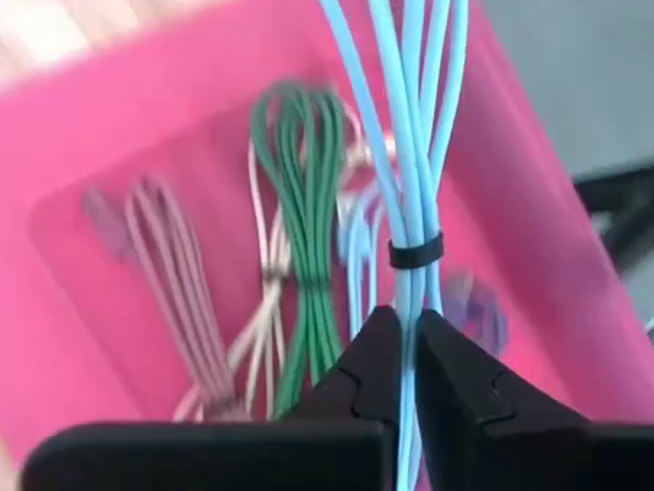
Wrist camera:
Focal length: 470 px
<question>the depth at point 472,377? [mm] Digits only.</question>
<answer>70</answer>
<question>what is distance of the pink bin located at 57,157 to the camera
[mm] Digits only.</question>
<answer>195</answer>
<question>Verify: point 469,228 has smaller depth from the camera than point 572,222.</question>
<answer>No</answer>
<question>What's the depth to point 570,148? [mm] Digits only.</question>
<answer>1150</answer>
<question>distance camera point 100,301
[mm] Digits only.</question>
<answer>195</answer>
